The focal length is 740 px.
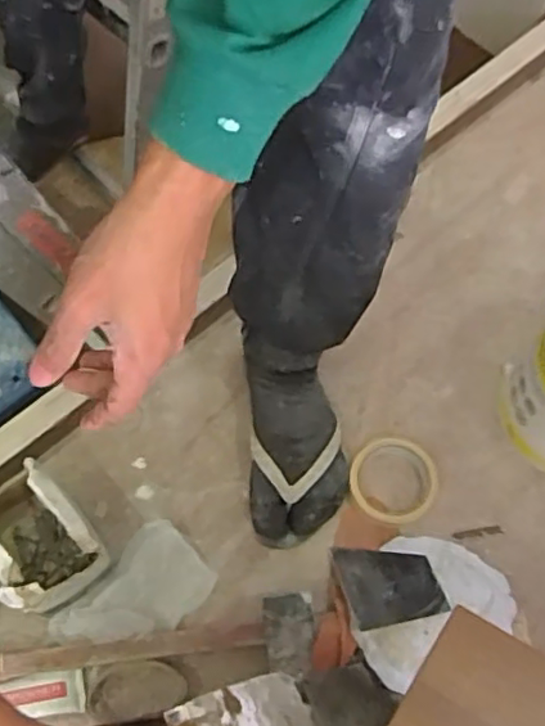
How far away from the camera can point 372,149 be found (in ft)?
1.701

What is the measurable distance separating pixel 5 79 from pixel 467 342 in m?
0.828

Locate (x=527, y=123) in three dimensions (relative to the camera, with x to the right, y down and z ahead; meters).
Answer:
(0.333, -0.304, 1.029)

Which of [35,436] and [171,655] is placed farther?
[35,436]

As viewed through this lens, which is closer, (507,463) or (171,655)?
(171,655)

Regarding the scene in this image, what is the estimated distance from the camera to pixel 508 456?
824 millimetres

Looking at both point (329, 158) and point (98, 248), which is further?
point (329, 158)

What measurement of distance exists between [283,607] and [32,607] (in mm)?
240

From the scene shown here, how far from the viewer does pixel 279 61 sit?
38.1cm

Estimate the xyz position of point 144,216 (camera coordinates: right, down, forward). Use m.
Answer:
(-0.065, -0.073, 0.396)

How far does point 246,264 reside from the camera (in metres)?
0.676

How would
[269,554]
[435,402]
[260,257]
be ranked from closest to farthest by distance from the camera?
[260,257] → [269,554] → [435,402]

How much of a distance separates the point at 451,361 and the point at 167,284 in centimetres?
54.1

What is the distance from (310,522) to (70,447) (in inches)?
11.06

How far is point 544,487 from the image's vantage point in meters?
0.807

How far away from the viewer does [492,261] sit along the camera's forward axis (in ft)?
3.058

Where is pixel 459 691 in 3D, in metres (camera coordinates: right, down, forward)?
(0.097, 0.171, 0.363)

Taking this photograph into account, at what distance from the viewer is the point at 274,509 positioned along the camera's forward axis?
779mm

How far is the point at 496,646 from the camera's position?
14.77 inches

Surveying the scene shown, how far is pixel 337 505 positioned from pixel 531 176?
1.677 ft

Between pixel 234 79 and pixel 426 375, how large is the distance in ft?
1.810

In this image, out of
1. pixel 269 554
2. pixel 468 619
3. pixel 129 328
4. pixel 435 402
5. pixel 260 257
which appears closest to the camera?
pixel 468 619

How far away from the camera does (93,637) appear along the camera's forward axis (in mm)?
684
